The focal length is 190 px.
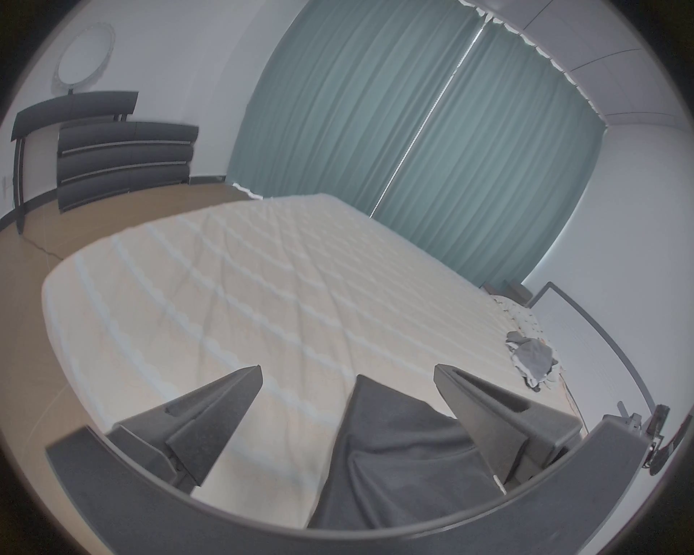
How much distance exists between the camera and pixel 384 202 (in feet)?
5.062

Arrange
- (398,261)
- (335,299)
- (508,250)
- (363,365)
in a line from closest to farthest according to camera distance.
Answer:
(363,365)
(335,299)
(398,261)
(508,250)

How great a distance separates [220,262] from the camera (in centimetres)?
29.7

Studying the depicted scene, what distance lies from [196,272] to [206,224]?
16.0 cm

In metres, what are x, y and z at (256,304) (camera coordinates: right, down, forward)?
(-0.140, 0.042, 0.274)

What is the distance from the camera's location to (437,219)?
1.500m

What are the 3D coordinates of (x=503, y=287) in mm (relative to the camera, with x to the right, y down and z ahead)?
(1651, 106, 1618)

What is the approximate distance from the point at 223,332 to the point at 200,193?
5.827 ft

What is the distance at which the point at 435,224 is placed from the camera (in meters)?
1.526

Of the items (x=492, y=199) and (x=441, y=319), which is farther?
(x=492, y=199)

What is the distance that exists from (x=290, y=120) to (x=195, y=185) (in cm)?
108.1

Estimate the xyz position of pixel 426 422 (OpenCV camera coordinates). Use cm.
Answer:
(11.9, 21.6, 22.4)

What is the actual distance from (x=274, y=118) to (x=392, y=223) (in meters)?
1.501

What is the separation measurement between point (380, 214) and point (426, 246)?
0.507m

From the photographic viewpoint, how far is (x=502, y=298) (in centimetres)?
125.7

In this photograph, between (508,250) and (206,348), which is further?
(508,250)

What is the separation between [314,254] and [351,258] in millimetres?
134

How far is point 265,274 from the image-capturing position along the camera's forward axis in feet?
1.099

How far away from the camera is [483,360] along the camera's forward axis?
0.472 m

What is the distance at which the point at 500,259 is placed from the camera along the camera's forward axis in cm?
150.1

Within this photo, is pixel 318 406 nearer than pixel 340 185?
Yes

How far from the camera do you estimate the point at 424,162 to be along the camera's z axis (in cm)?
131.9

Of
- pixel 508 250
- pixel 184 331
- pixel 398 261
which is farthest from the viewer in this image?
pixel 508 250
